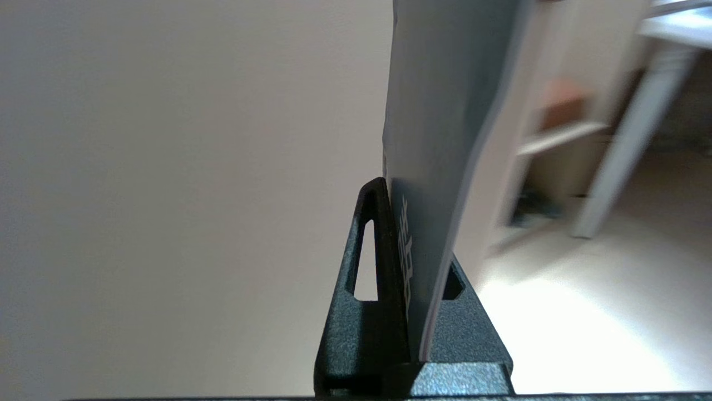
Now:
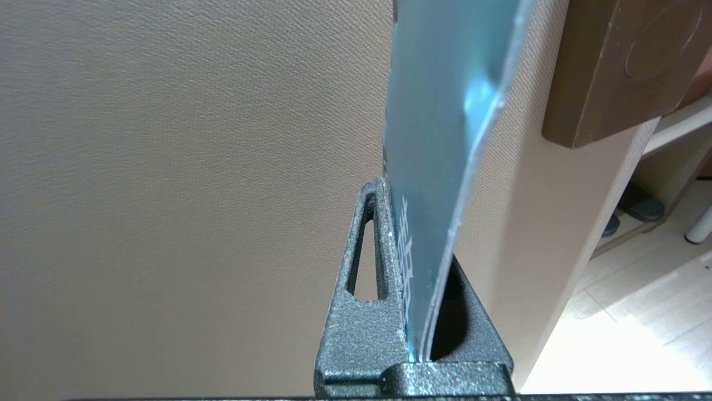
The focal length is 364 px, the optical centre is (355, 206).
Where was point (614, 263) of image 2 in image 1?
[527, 253]
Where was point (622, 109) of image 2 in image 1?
out of view
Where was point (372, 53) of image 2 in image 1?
out of view
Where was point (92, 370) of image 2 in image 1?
[231, 92]
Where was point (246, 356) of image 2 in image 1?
[316, 134]
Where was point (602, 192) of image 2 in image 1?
[535, 72]
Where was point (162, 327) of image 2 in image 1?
[288, 67]
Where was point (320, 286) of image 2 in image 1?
[379, 78]
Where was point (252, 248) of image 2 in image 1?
[360, 15]
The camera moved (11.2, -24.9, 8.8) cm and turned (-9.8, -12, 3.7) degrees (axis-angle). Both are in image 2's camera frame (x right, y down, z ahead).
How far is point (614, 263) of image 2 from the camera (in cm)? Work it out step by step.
Match in image 1: (527, 253)
Lens distortion: small
Without the rotation = (527, 253) rotated by (9.8, 12, -3.7) degrees = (632, 177)
Shift in y = 177 − 263 = -86 px
Pixels from centre = 177 − 206 = -29 px
Depth = (focal length × move down − pixels from centre × move ahead) ÷ shift = (364 × (-24.9) − (-29) × 8.8) ÷ (-86) = (-9063.6 − (-255.2)) ÷ (-86) = -8808.4 ÷ (-86) = 102.4 cm
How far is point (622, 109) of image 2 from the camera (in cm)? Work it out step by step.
Match in image 1: out of view, so can't triangulate
Depth ≈ 18.9 cm
